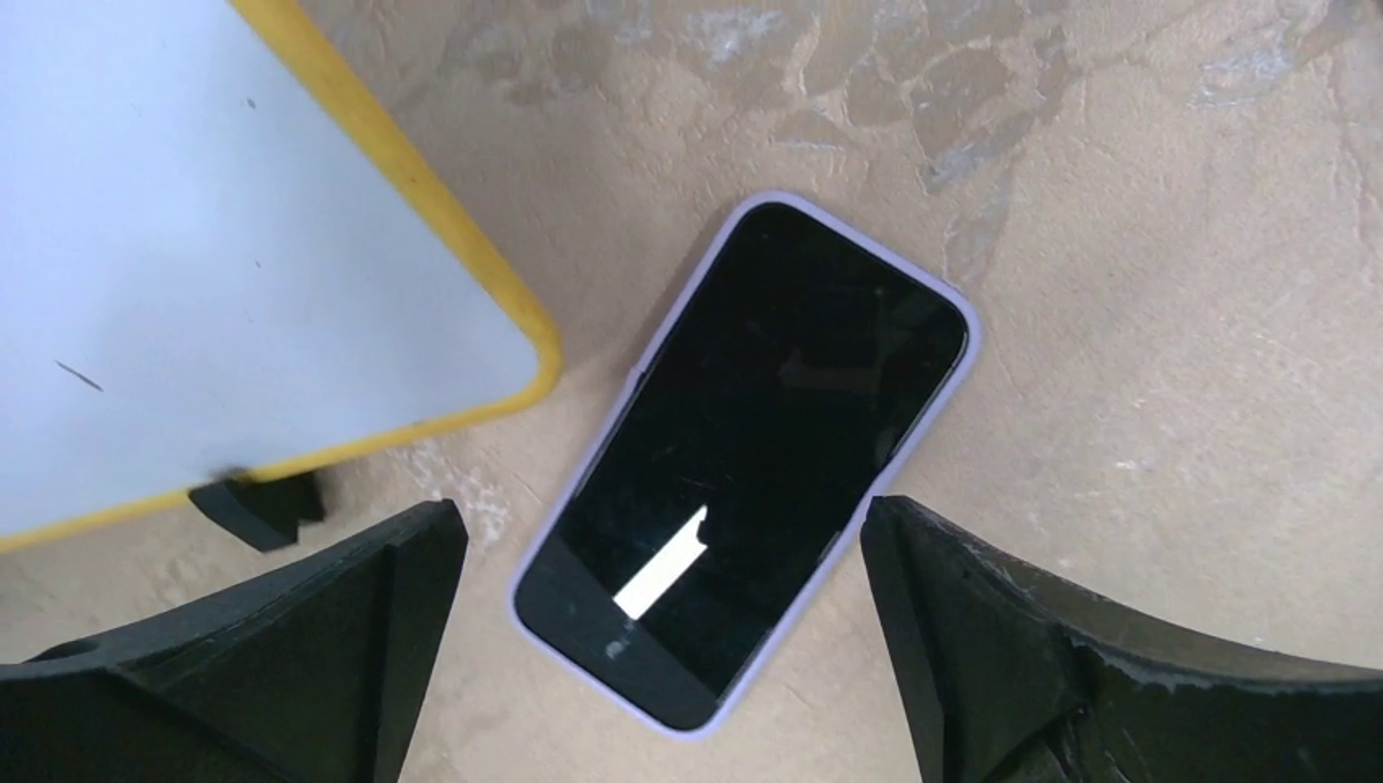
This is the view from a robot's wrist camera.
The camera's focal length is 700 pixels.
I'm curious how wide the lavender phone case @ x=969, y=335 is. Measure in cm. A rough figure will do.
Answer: 8 centimetres
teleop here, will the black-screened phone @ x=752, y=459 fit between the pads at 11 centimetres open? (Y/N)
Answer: Y
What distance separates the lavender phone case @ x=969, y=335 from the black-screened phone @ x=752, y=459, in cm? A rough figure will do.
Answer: 7 centimetres
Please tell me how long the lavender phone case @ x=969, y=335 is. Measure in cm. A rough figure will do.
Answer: 15 centimetres
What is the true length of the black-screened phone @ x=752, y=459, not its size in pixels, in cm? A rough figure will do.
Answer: 15 centimetres
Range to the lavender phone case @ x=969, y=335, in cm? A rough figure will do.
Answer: 18 centimetres
